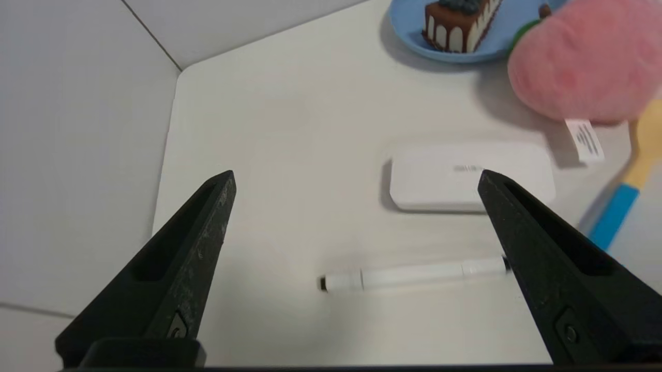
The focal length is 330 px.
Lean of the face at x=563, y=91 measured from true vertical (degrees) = 29 degrees
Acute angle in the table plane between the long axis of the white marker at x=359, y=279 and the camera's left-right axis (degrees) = 1 degree
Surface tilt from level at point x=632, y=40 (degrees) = 32 degrees
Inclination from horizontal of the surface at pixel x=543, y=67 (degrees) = 52 degrees
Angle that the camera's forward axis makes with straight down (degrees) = 35 degrees
